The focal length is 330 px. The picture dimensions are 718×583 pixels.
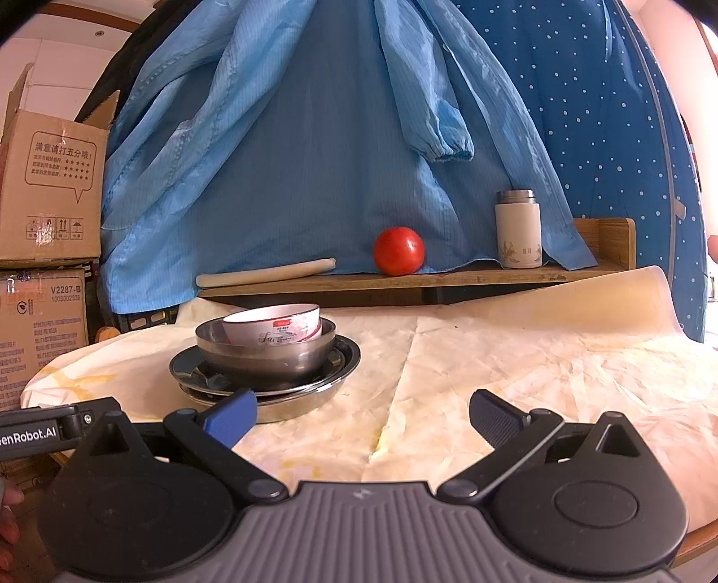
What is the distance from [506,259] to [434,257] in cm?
10.8

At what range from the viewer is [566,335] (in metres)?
0.337

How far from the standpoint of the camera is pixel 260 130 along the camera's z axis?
1.619 ft

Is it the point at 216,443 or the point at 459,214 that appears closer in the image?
the point at 216,443

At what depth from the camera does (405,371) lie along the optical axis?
0.305m

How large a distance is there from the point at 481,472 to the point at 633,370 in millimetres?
273

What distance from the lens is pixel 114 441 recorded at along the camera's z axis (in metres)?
0.067

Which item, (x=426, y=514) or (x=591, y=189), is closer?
(x=426, y=514)

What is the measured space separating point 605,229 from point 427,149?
31.8 centimetres

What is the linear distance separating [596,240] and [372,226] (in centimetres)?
37.7

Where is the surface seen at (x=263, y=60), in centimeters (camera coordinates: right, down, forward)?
(-14.4, -36.6, 36.4)

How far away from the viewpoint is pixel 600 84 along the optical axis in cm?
34.4

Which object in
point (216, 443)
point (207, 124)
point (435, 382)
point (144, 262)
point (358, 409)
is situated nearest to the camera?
point (216, 443)

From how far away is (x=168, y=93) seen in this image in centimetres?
34.3

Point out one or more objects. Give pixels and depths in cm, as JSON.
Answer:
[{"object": "table", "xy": [516, 359], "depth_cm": 30.0}, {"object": "white bowl", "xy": [273, 324], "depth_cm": 25.3}, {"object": "metal bowl", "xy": [266, 354], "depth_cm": 24.4}, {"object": "metal plate", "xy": [341, 364], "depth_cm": 27.8}]

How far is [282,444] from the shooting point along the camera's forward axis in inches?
8.10

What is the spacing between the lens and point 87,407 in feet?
0.454

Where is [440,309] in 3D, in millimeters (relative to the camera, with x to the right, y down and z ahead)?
(111, -3, 461)
